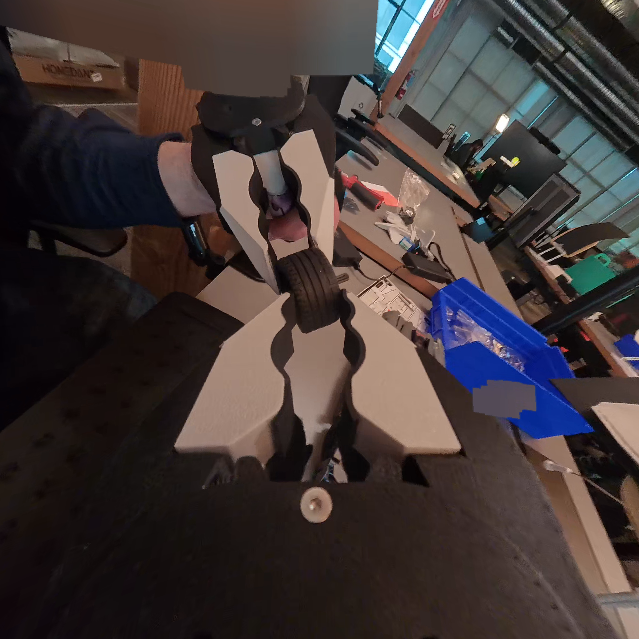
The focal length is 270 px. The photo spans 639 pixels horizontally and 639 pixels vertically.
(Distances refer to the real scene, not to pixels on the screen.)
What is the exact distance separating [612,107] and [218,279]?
7.305 metres

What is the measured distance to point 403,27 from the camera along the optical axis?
4618 mm

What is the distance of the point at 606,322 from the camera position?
226.9cm

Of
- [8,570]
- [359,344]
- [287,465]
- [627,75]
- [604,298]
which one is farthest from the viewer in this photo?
[627,75]

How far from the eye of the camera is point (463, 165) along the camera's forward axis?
437.5 cm

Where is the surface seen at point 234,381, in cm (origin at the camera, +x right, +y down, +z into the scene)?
(-2.5, 1.9, 8.0)

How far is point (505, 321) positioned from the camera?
1.962 feet

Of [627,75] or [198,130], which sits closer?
[198,130]

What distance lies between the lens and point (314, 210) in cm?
15.9

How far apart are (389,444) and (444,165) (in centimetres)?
220.9

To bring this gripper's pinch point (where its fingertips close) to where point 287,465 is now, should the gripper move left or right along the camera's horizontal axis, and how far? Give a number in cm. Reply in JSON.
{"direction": "left", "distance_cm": 3.2}

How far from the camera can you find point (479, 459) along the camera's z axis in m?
0.061

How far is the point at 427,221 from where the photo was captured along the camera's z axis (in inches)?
39.46

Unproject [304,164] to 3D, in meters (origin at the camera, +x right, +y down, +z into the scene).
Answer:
(-0.010, -0.098, 0.169)

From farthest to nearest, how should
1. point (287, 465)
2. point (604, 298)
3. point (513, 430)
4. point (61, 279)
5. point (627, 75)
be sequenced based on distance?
point (627, 75) → point (604, 298) → point (513, 430) → point (61, 279) → point (287, 465)

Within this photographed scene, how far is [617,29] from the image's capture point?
339.9cm

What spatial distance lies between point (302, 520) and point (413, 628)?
0.020 m

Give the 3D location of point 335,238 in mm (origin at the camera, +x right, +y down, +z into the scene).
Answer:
(34, -169, 558)

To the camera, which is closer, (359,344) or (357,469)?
(359,344)

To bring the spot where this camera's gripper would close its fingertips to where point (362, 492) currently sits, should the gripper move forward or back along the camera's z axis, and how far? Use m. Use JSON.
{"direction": "back", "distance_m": 0.101}

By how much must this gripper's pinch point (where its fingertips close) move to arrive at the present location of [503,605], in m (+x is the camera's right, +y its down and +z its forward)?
(0.026, 0.056, -0.114)

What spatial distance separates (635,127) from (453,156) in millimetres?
2982

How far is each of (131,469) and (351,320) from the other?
3.15 inches

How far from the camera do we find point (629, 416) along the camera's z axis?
29.1cm

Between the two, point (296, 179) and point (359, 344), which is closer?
point (359, 344)

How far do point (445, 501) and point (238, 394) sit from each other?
55 millimetres

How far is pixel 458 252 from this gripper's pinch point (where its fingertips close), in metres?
0.967
